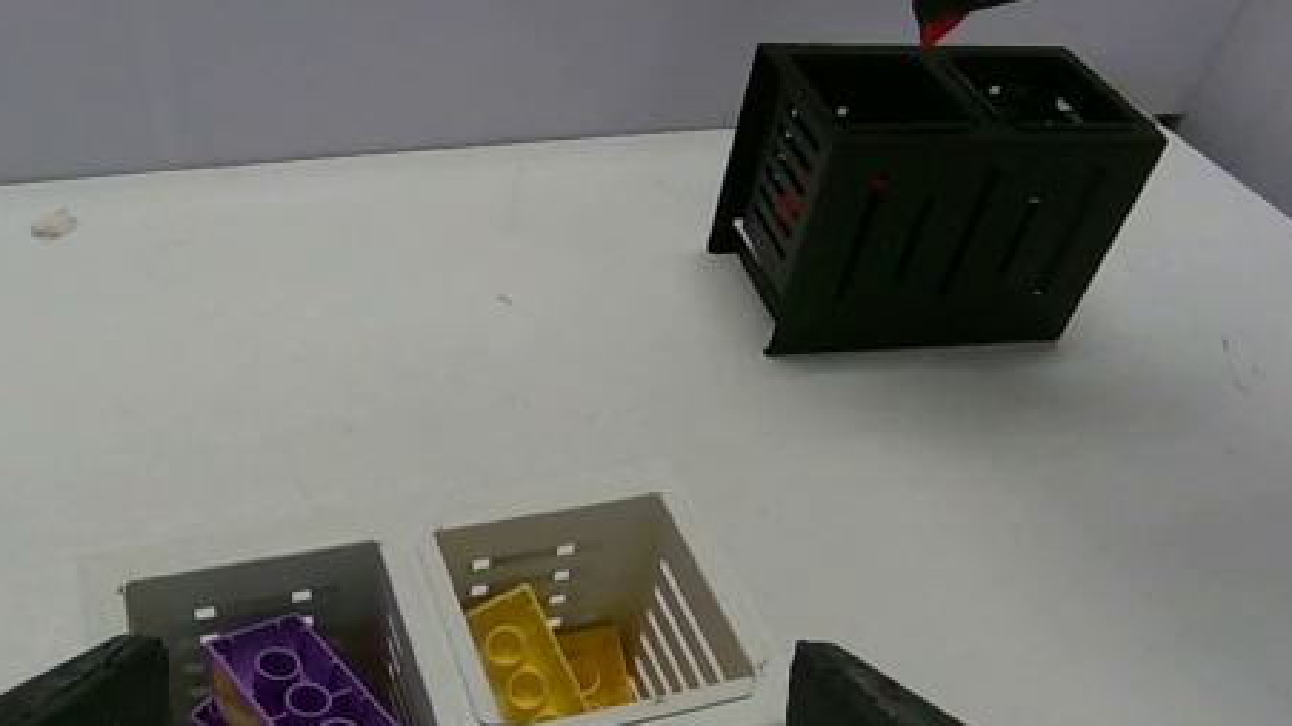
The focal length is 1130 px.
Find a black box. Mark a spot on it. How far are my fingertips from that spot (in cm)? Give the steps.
Where the fingertips would meet: at (472, 660), depth ≈ 14.9 cm
Black box: at (924, 195), depth ≈ 56.4 cm
Ahead = object depth − fingertip depth = 56.4 − 14.9 = 41.5 cm
Right of the fingertips ≈ 21.3 cm
Down from the fingertips ≈ -18.8 cm
Distance = √(ahead² + right² + down²) = √(41.5² + 21.3² + (-18.8)²) = 50.3 cm
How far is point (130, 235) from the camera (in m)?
0.649
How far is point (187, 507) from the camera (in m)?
0.513
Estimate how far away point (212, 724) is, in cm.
33.8
